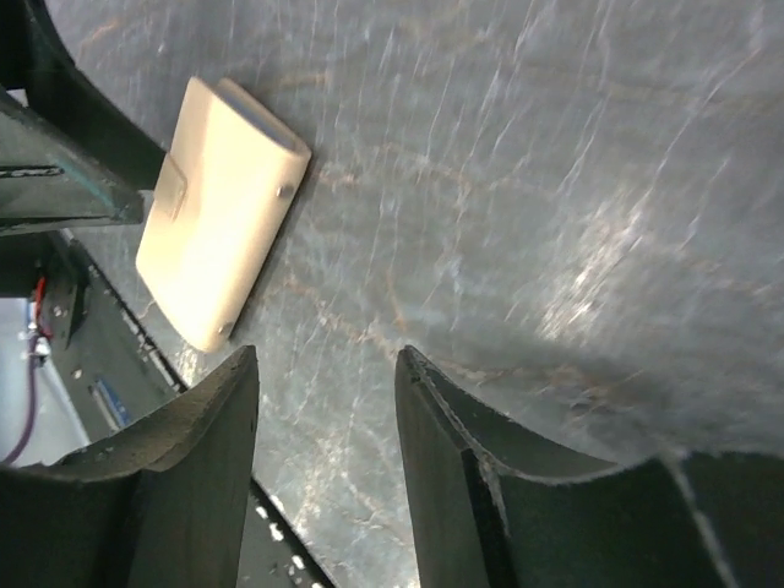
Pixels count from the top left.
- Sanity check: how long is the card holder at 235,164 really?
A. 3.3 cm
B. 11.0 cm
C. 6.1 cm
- B
